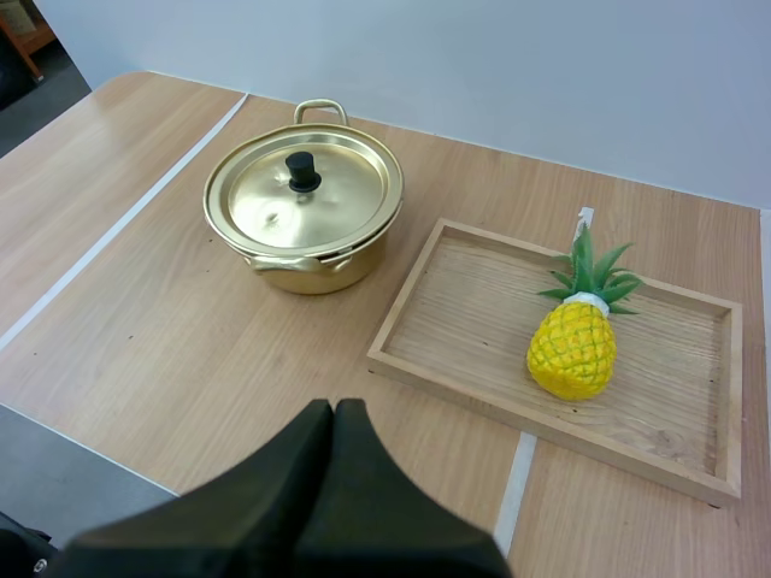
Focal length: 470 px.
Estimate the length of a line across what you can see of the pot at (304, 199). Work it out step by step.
Physical size ≈ 16.6 cm
Opposite edges: (253, 140), (375, 265)
Apparent size = sqrt((375 - 253)^2 + (265 - 140)^2) = 175 px
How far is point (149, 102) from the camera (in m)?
0.62
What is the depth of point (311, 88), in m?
0.57
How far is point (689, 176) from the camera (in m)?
0.47
